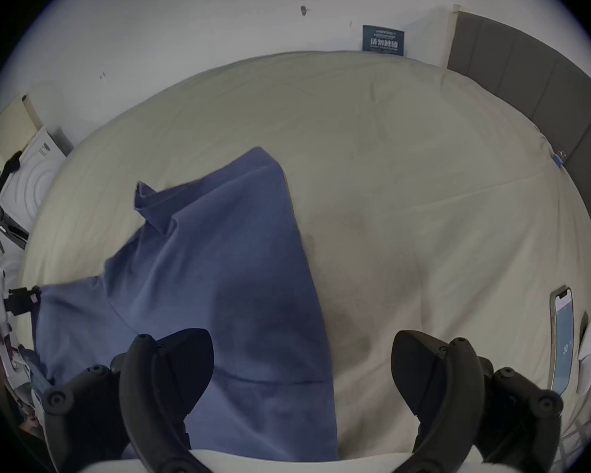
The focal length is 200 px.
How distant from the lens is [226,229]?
0.478ft

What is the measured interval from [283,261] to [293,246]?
0.013m

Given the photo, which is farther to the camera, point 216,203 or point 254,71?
point 254,71

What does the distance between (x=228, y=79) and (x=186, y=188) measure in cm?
40.7

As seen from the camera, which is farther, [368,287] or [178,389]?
[368,287]

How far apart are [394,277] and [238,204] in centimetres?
12.7

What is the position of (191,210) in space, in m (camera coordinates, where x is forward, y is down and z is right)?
(0.146, -0.021, -0.084)

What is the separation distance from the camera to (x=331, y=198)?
152mm

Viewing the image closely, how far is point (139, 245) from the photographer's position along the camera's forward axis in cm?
14.5

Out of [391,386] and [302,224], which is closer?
[391,386]

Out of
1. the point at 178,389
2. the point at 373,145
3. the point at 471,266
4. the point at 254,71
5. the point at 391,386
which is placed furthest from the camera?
the point at 254,71

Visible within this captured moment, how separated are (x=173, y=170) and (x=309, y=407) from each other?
26.3cm

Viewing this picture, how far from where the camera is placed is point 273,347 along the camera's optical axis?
0.108 m

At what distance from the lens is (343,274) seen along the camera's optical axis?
0.409 ft

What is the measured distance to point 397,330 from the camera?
4.06 inches

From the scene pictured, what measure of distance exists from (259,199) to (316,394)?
0.143 meters

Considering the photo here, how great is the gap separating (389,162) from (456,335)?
15.7 centimetres

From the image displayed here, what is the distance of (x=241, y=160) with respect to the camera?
17.8 cm

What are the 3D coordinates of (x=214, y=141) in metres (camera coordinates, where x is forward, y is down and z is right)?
(0.216, -0.119, -0.103)

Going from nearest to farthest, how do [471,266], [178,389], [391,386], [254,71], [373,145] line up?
[178,389]
[391,386]
[471,266]
[373,145]
[254,71]

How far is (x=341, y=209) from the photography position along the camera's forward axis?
147mm

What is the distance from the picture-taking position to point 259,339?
0.111 metres

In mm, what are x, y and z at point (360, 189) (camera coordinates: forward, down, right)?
(154, -39, 53)
